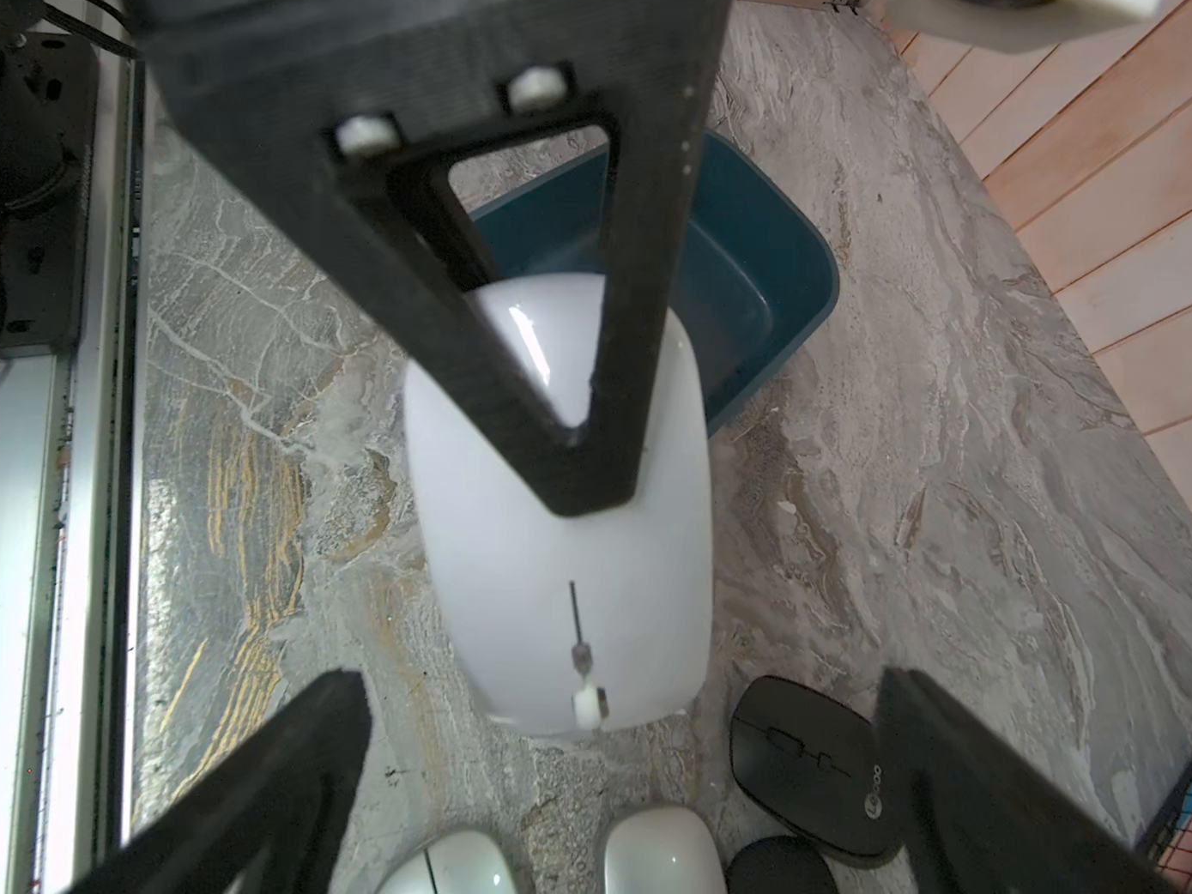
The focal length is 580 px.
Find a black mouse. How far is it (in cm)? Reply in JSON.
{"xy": [806, 763], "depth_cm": 27.3}
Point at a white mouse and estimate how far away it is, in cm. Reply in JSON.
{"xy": [656, 848], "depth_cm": 25.2}
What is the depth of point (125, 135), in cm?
33.7
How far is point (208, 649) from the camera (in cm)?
24.5
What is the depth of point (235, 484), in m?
0.275
